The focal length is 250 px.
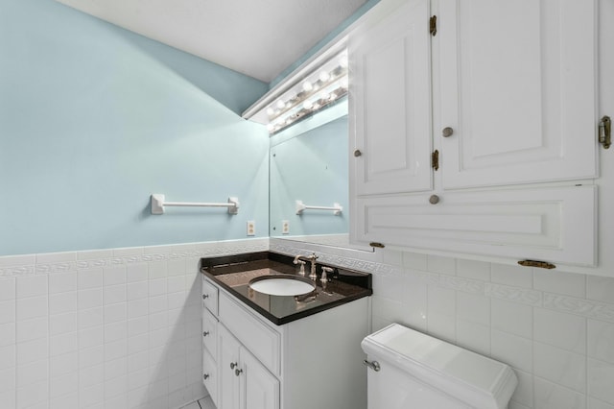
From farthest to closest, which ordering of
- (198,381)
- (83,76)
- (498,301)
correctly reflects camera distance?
(198,381) → (83,76) → (498,301)

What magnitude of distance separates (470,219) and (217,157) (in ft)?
5.47

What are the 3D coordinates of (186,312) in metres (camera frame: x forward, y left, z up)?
(1.70, 0.83, -0.74)

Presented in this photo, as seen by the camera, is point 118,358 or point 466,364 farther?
point 118,358

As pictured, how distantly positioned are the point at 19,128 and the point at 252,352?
1.61m

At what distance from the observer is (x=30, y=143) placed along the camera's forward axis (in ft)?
4.18

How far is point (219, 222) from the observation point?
186 centimetres

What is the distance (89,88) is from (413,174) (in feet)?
5.92

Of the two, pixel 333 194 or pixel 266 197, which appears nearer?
pixel 333 194

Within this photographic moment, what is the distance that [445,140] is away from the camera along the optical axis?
77cm

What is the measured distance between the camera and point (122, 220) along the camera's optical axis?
150 cm

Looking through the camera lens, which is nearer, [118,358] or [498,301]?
[498,301]

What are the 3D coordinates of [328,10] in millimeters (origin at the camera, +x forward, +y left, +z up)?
(1423, -124, 1118)

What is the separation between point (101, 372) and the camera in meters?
1.42

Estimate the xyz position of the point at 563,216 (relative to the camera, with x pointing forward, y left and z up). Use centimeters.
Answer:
(58, -60, -3)

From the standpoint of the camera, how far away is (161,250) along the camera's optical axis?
5.30 ft

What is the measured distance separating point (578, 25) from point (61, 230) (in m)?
2.16

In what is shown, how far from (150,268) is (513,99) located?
1919 millimetres

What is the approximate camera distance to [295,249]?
5.90 ft

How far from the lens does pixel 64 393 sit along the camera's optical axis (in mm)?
1329

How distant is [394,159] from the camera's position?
914 mm

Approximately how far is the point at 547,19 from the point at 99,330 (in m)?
2.27

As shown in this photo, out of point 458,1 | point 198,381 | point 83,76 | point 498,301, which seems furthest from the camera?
point 198,381
